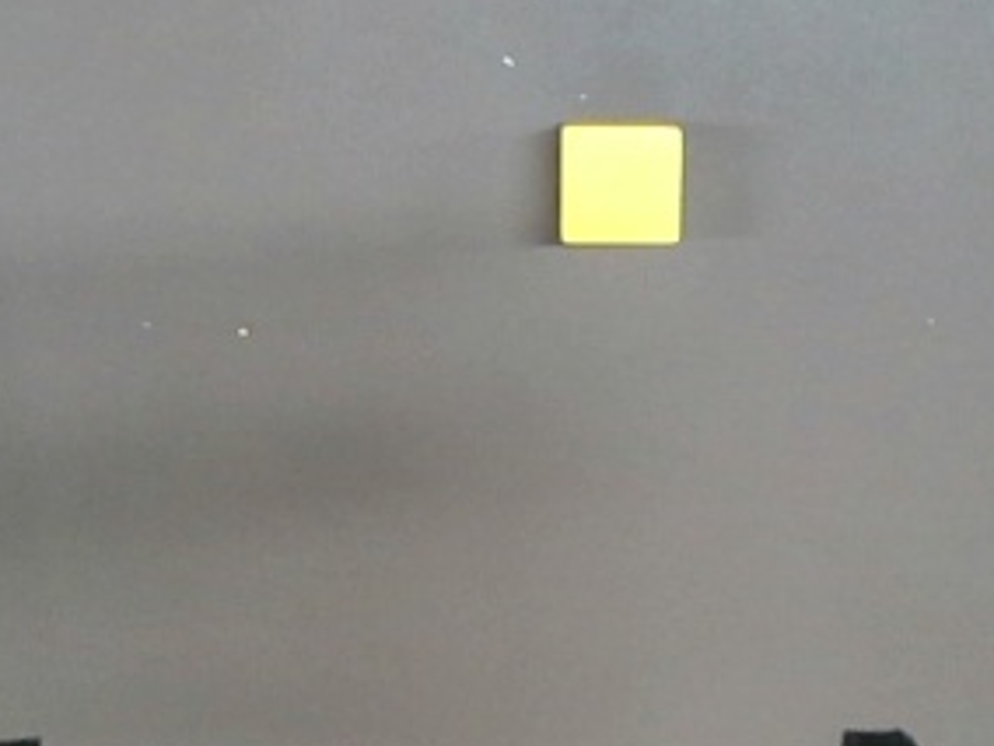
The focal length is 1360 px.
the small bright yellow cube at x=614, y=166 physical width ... 0.049 metres
